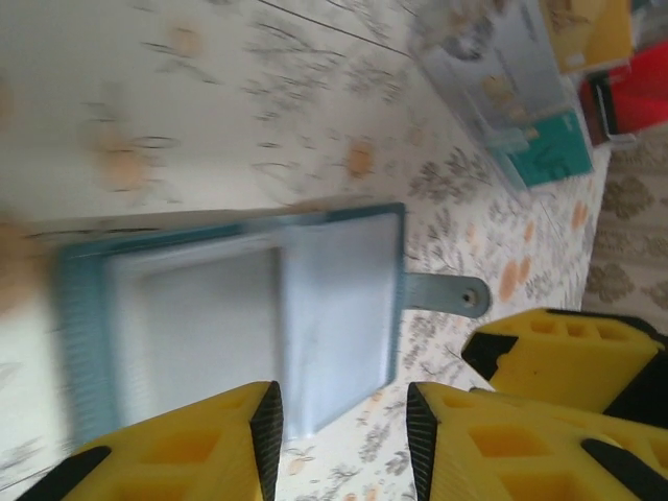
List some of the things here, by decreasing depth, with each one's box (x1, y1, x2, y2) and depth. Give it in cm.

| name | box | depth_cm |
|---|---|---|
| yellow box | [540, 0, 633, 73] | 21.1 |
| clear plastic package | [409, 0, 592, 196] | 20.9 |
| blue wallet | [56, 204, 491, 445] | 16.7 |

